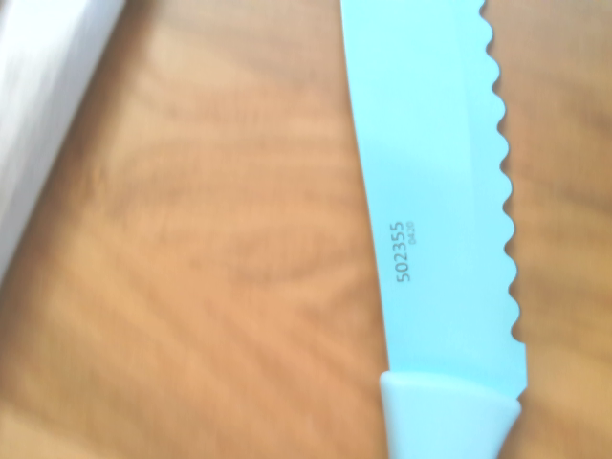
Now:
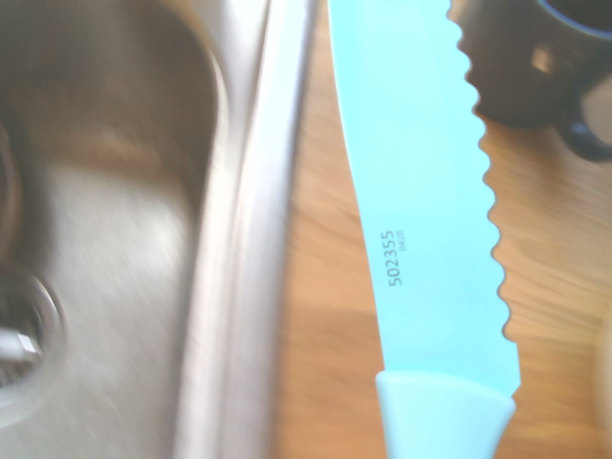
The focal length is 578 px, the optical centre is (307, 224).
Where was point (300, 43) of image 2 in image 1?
out of view
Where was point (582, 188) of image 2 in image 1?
out of view
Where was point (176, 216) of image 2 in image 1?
out of view
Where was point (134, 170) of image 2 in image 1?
out of view
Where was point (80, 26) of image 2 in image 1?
out of view
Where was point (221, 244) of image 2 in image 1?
out of view
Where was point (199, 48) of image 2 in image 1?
out of view
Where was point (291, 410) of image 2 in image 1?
out of view
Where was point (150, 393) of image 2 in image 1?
out of view
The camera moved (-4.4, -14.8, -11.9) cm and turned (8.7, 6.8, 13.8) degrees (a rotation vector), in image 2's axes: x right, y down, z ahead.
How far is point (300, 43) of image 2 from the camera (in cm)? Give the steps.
Same point in image 1: out of view, so can't triangulate
Depth by eye: about 32.4 cm
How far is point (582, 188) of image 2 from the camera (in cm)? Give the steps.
Same point in image 1: out of view, so can't triangulate
Depth by eye: about 32.9 cm
